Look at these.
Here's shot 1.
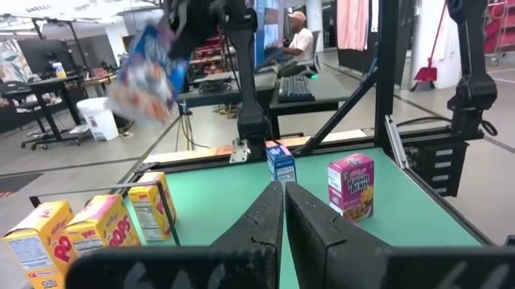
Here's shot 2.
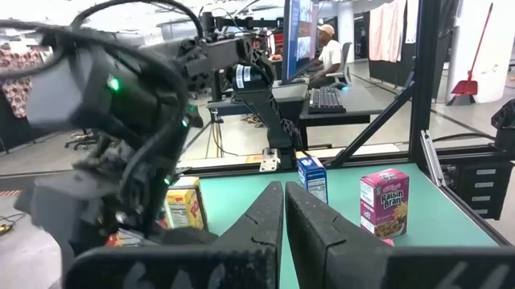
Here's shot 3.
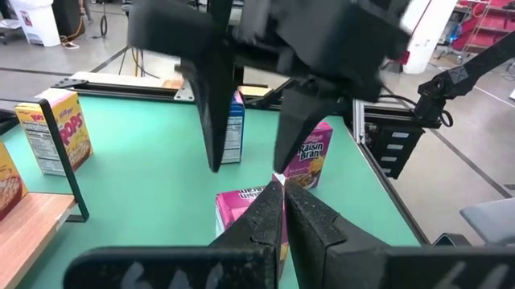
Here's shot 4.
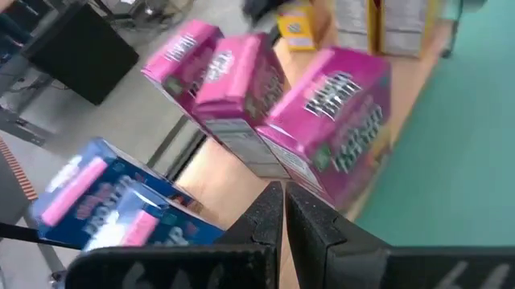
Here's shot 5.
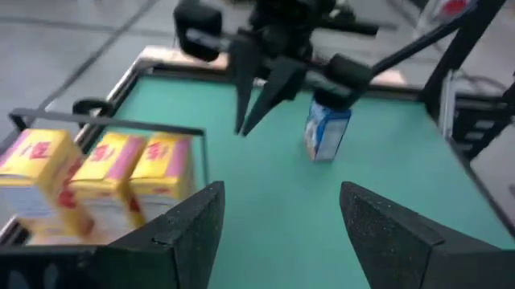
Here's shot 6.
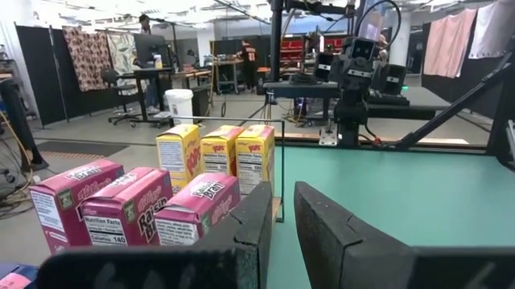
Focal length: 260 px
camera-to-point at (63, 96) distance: 484 centimetres
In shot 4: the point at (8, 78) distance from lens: 216 centimetres
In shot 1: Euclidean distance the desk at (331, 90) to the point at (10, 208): 307 centimetres
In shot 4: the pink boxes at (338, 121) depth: 13 centimetres
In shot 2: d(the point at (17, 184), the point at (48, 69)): 417 centimetres
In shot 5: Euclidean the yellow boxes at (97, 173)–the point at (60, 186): 6 centimetres
